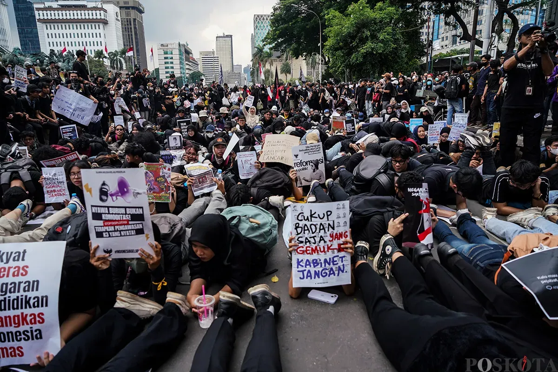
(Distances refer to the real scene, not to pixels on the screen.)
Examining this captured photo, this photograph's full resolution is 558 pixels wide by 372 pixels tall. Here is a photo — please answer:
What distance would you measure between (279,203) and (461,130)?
476cm

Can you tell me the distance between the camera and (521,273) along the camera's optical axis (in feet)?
7.52

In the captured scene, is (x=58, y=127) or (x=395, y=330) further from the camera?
(x=58, y=127)

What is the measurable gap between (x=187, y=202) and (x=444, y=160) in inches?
185

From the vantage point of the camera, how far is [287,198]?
5.74m

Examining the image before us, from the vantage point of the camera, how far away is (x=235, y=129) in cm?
968

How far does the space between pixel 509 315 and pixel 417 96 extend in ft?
44.1

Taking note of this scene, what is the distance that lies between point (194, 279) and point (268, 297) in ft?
2.80

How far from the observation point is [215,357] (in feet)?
7.55

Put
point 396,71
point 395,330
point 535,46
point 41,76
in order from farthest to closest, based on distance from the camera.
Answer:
point 396,71 > point 41,76 > point 535,46 > point 395,330

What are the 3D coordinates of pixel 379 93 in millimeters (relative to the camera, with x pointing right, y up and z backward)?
(4170, 3860, -14039)

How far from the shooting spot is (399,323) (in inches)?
92.8

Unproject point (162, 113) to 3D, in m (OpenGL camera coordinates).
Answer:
(-5.63, 3.53, -16.36)

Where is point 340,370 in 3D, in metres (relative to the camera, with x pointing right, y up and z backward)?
(0.45, -1.35, -2.47)

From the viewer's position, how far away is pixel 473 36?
16547mm

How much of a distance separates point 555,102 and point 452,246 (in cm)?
691

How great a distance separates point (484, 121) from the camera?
35.8 feet

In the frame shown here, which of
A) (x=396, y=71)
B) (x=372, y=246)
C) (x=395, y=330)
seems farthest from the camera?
(x=396, y=71)

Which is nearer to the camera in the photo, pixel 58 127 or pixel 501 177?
pixel 501 177

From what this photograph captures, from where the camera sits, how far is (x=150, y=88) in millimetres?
16562

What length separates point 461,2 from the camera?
2322cm

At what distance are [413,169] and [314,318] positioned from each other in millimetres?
3575
